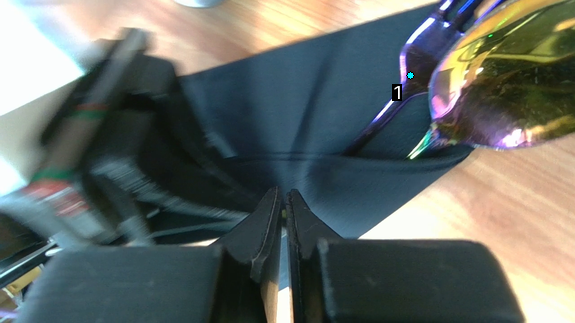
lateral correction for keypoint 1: right
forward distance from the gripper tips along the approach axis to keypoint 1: 13 mm
